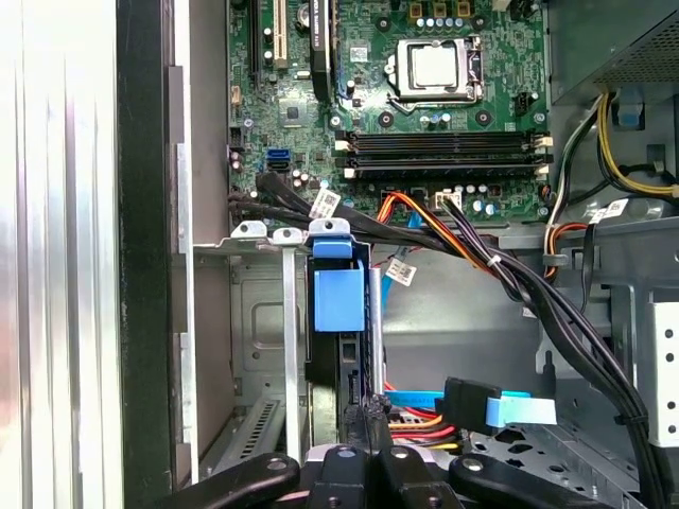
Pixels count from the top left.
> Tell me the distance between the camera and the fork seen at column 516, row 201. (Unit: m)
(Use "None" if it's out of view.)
None
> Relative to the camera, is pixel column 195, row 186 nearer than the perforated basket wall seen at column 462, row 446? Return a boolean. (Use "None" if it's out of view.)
None
> How far do you reckon the motherboard seen at column 424, row 95 is from pixel column 20, row 252 (m)? (Use "None" if it's out of view.)
0.344 m
